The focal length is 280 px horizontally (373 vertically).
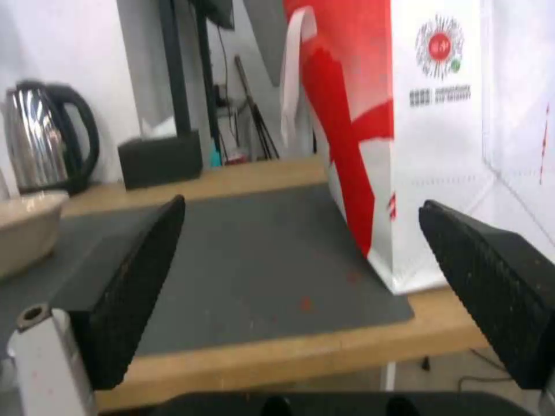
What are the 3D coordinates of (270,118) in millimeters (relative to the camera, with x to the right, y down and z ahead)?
(-93, -697, 2901)

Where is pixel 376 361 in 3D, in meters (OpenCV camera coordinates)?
(0.088, 0.106, 0.255)

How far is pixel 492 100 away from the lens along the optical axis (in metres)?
0.263

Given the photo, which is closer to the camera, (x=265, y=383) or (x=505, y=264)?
(x=505, y=264)

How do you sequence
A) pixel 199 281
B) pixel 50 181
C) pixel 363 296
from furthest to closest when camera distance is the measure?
pixel 50 181, pixel 199 281, pixel 363 296

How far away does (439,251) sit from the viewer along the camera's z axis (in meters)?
0.109

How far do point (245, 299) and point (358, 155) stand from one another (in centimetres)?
17.6

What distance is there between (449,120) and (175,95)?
86.6cm

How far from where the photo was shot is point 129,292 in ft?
0.257

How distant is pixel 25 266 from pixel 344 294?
0.485 meters

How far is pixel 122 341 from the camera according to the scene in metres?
0.076

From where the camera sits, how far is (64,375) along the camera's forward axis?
5.6 centimetres

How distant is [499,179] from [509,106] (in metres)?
0.053

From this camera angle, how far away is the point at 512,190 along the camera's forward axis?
272 millimetres

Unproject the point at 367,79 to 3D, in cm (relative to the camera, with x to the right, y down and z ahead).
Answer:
(8.9, -9.8, 28.2)

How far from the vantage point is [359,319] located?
0.277 metres

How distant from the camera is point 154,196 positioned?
0.690 metres

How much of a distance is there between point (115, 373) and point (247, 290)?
0.265 metres

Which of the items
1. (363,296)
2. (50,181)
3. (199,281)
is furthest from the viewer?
(50,181)

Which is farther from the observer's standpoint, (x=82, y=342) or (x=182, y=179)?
(x=182, y=179)

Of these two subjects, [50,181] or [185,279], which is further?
[50,181]

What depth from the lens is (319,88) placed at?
33.2 centimetres

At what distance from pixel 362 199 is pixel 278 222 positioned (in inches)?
7.85
